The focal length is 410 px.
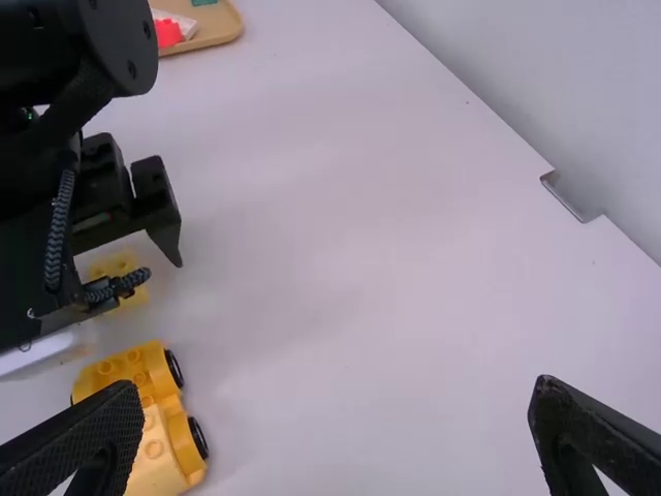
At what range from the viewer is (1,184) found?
17.3cm

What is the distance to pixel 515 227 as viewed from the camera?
15.04 inches

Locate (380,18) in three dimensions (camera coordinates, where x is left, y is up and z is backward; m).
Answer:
(-0.067, 0.322, -0.553)

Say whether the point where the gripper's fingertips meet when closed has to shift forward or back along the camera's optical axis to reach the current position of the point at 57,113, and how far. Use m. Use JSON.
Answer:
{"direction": "forward", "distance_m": 0.061}

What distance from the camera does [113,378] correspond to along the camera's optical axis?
0.824ft

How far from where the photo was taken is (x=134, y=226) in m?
0.229

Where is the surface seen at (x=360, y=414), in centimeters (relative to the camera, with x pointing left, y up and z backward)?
(-2.0, -11.2, -27.9)

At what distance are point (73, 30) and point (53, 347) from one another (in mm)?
121

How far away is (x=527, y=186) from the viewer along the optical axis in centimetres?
41.3

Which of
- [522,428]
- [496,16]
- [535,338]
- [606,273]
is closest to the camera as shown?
[522,428]

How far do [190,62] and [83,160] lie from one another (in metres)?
0.290

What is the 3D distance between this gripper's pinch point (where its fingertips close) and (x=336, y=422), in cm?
19.7

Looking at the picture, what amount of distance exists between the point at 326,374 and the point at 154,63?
0.717 ft

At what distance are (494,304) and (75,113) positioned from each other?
0.311 metres

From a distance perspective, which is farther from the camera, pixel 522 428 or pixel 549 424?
pixel 522 428

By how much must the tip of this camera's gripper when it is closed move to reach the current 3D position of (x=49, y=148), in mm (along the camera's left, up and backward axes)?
(120, 79, -75)

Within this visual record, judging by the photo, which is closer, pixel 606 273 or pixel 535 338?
pixel 535 338

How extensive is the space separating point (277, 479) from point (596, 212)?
38.7 cm

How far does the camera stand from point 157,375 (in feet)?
0.814

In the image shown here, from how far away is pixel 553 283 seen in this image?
13.93 inches

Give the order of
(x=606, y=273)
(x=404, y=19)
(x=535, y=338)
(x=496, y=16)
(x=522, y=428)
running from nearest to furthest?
(x=522, y=428) < (x=535, y=338) < (x=606, y=273) < (x=496, y=16) < (x=404, y=19)

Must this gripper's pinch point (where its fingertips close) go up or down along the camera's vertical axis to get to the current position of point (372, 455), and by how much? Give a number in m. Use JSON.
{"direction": "down", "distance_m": 0.099}

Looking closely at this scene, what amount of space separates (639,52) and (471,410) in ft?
1.097

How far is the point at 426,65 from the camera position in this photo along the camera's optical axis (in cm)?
50.6

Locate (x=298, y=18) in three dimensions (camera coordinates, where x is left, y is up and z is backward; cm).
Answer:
(4.3, 30.9, -52.9)

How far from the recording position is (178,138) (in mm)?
395

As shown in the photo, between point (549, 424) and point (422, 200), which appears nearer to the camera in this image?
point (549, 424)
